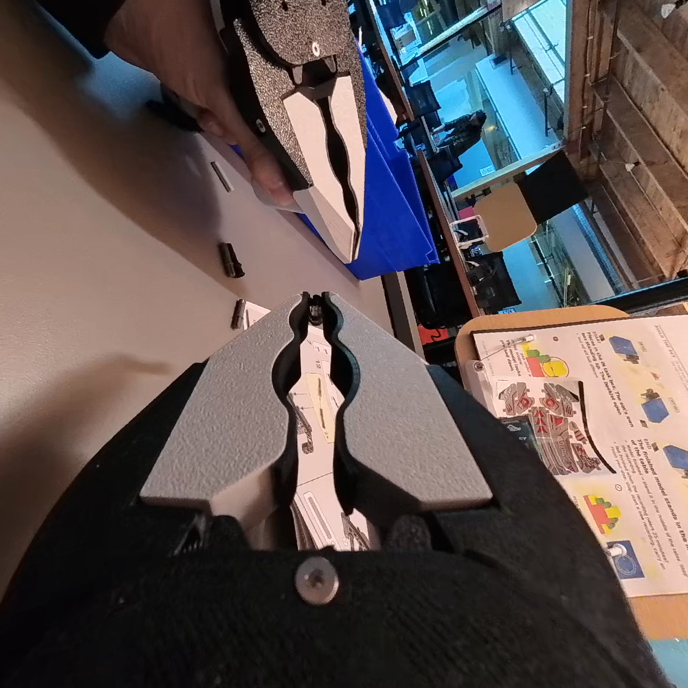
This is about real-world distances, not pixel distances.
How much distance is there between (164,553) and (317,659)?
0.027 m

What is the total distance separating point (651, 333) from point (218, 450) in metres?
0.584

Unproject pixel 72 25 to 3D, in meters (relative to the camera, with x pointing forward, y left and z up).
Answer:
(0.161, 0.135, 0.158)

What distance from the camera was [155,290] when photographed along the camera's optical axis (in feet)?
0.585

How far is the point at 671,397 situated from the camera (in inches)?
17.98

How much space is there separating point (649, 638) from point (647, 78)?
6637 mm

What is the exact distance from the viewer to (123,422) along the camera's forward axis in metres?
0.145

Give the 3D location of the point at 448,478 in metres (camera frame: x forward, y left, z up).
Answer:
(0.070, -0.019, -0.025)

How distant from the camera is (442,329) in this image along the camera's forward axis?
113.35 inches

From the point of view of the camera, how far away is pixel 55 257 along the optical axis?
0.448 feet

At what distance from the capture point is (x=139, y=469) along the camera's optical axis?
0.217 ft

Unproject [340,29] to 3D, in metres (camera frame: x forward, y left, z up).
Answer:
(0.178, 0.003, 0.161)

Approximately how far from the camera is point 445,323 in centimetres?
246.4

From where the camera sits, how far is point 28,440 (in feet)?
0.375

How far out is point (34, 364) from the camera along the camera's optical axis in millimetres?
121

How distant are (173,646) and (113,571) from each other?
1.7 cm

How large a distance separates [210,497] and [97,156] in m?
0.188
